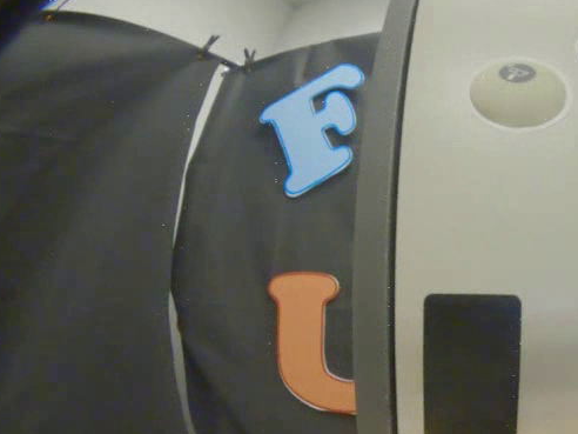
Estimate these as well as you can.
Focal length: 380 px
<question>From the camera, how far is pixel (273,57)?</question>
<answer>About 1206 millimetres</answer>
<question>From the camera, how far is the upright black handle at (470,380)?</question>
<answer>About 92 millimetres</answer>
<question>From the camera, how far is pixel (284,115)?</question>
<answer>About 1069 millimetres</answer>
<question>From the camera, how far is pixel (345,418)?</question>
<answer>About 739 millimetres</answer>
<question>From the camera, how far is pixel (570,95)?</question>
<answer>About 134 millimetres</answer>
